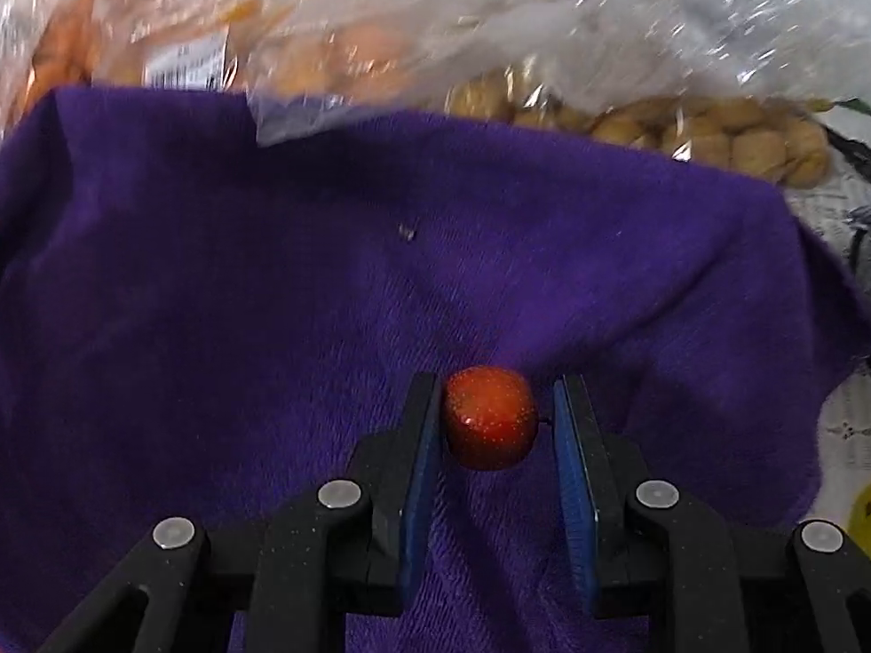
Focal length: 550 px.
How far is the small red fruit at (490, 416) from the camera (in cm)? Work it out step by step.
True span ≈ 2.4 cm
Endpoints: (481, 366), (500, 470)
Span in the image = √((500 - 481)² + (470 - 366)²) = 106 px
Depth = focal length · true span / span in the image = 550 · 2.4 / 106 = 12.5 cm
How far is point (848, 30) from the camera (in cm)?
11.8
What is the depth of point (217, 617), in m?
0.06
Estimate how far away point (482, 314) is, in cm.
16.3
